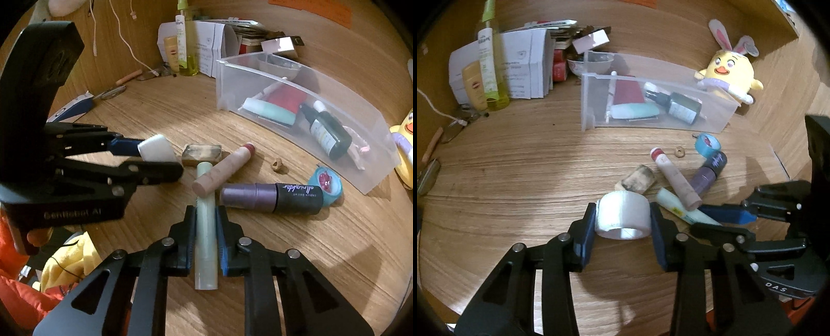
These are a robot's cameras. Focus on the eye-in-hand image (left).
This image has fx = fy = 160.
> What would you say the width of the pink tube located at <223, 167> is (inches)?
0.6in
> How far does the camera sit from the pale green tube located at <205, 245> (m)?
0.099m
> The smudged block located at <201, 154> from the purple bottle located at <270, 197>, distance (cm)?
7.9cm
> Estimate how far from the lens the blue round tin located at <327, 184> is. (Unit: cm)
12.1cm
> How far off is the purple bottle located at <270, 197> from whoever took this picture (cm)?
11.1cm
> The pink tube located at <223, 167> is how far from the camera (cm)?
13.1cm
